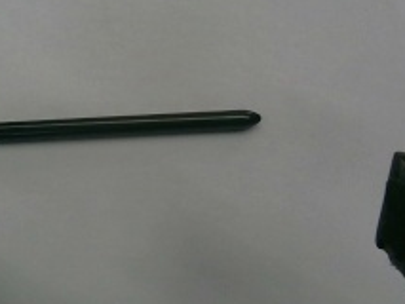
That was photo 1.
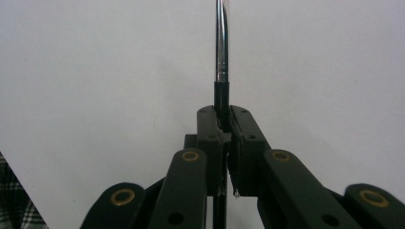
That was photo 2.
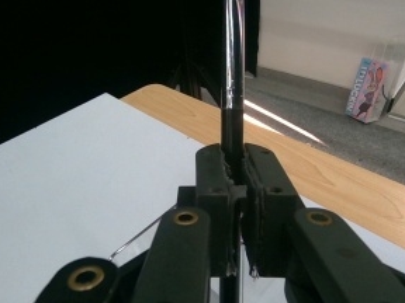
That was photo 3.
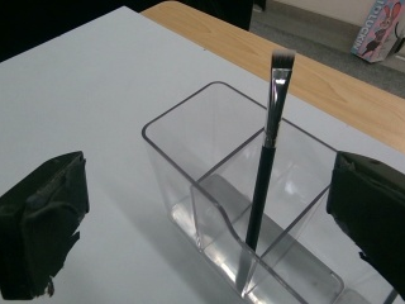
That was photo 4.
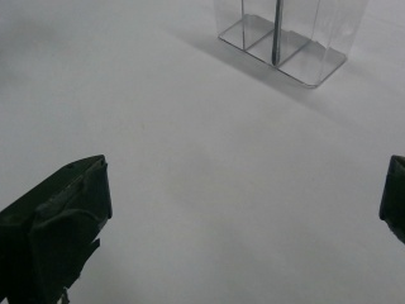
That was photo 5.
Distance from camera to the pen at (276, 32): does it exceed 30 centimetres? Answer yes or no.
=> No
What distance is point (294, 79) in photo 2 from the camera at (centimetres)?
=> About 17.0 centimetres
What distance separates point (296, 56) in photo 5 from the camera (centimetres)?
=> About 23.0 centimetres
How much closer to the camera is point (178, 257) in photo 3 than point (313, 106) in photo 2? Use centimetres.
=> 10.2 centimetres
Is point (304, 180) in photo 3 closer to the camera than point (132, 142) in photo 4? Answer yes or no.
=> No
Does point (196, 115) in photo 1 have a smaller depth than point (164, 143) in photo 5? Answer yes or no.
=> Yes
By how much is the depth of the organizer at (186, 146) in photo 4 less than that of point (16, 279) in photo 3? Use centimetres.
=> 8.1 centimetres
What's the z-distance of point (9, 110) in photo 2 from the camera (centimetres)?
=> About 18.8 centimetres
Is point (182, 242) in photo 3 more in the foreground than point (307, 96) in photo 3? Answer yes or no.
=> Yes
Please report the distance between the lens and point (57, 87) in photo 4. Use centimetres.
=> About 33.1 centimetres
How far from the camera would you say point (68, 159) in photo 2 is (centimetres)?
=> About 16.9 centimetres
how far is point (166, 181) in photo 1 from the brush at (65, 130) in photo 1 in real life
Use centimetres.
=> About 4.3 centimetres
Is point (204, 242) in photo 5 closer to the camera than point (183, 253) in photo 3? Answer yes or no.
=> No
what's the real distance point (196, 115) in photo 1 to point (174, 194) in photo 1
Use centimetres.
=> About 3.2 centimetres
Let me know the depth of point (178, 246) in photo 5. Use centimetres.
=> About 18.5 centimetres
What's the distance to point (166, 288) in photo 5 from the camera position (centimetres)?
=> About 17.2 centimetres
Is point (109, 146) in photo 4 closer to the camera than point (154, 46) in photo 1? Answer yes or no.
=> No
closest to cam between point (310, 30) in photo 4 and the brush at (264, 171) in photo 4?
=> The brush at (264, 171) in photo 4
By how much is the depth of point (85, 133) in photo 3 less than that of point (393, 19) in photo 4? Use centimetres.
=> 79.0 centimetres
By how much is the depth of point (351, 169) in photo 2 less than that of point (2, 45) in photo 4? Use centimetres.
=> 48.4 centimetres
